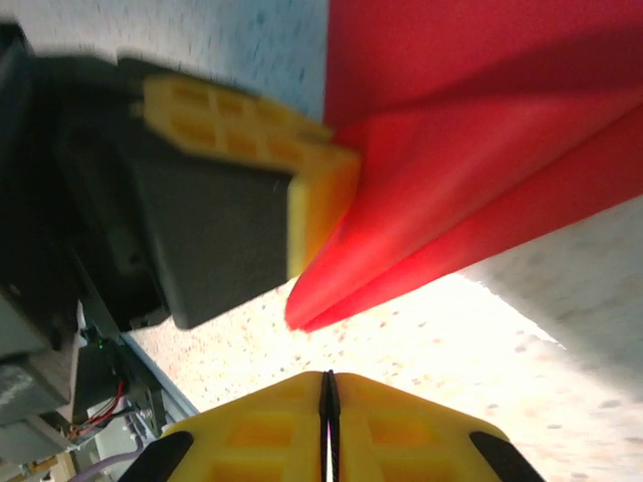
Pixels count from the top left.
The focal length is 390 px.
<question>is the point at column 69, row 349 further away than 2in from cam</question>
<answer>Yes.</answer>
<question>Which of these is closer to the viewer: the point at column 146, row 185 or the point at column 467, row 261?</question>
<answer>Closer: the point at column 146, row 185</answer>
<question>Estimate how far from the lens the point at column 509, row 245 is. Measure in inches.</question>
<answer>It's 3.8in away.</answer>
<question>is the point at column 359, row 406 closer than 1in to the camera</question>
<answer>No.</answer>
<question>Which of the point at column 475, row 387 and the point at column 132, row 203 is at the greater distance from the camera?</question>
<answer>Looks like the point at column 475, row 387.</answer>
